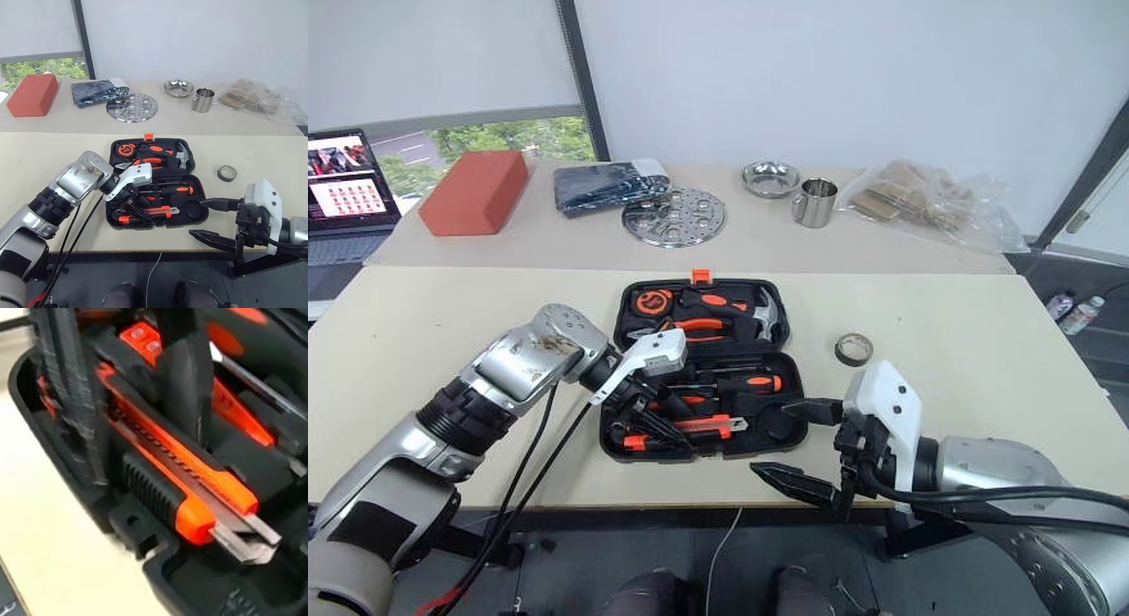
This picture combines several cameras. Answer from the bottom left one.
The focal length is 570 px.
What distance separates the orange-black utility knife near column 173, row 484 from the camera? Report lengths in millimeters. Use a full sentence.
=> The range from the camera to the orange-black utility knife near column 173, row 484 is 207 millimeters.
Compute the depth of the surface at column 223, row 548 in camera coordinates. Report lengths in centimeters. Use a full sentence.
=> Along the camera's viewing axis, the surface at column 223, row 548 is 19 centimeters out.
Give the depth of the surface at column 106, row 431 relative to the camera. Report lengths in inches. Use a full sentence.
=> Along the camera's viewing axis, the surface at column 106, row 431 is 9 inches out.
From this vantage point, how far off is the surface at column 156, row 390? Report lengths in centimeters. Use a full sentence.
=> Measured from the camera, the surface at column 156, row 390 is 26 centimeters away.
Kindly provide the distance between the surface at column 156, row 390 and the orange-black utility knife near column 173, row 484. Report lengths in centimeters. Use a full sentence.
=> A straight line from the surface at column 156, row 390 to the orange-black utility knife near column 173, row 484 would be 7 centimeters long.
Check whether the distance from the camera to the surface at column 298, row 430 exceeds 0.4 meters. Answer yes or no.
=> No
